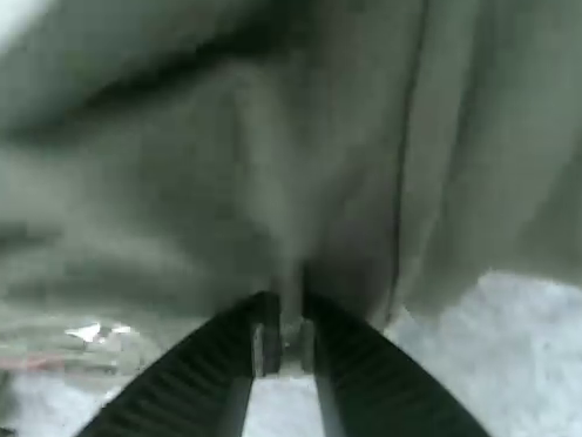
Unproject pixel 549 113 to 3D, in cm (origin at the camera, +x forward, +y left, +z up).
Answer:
(11.2, -5.4, 2.2)

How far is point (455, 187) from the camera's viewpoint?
0.126 meters

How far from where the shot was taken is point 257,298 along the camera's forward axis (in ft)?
0.427

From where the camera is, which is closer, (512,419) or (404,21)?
(404,21)

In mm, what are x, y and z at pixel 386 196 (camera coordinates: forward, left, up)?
(126, -23, 5)

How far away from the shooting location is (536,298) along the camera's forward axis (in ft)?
0.504

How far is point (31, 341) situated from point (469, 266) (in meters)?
0.120

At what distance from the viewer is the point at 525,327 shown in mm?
164

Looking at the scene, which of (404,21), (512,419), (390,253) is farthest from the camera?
(512,419)

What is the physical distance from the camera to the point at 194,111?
105mm

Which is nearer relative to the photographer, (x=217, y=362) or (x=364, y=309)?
(x=217, y=362)

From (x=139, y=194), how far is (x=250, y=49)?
0.129ft

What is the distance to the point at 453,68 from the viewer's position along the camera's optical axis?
0.344 feet

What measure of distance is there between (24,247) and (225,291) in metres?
0.048

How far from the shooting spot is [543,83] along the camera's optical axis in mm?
107

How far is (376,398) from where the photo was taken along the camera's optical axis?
95mm

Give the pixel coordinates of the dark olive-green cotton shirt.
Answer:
(286, 115)

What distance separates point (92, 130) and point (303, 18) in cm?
4.6
